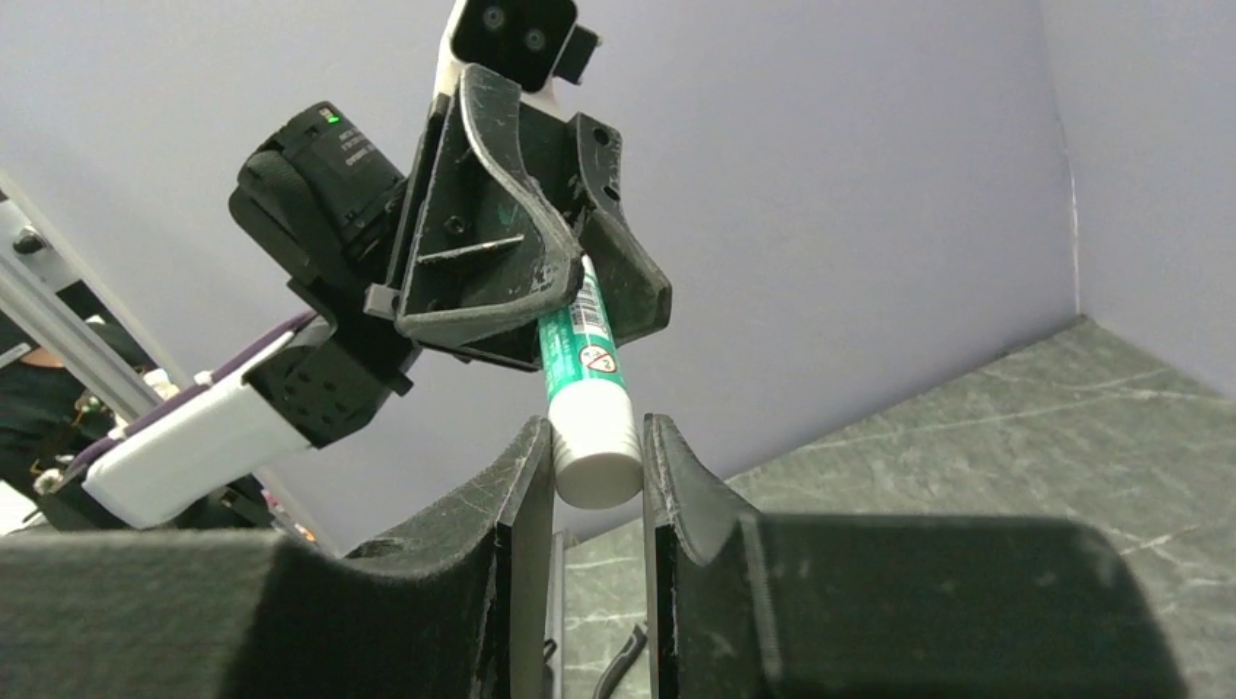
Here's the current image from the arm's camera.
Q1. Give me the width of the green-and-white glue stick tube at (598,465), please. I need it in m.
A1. I'd put it at 0.017 m.

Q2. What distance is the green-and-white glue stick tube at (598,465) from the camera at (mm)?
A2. Maybe 130 mm.

